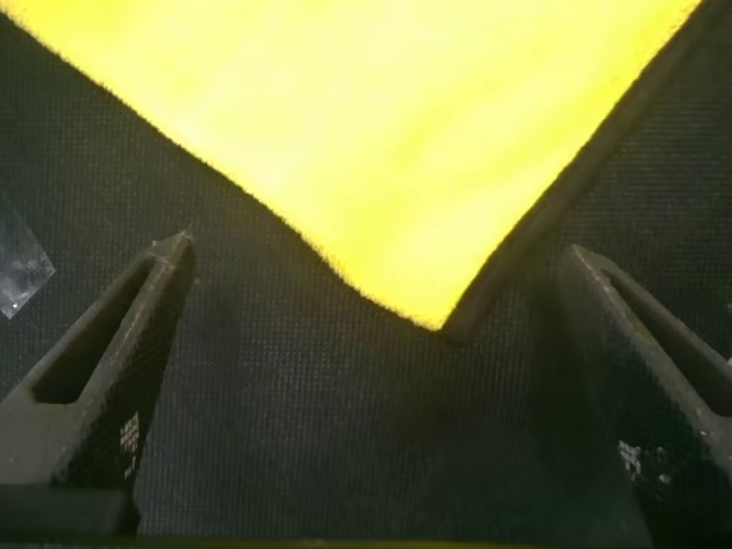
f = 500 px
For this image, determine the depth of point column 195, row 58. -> 0.146 m.
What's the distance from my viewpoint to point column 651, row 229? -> 0.157 m.
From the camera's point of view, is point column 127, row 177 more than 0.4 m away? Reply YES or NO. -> NO.
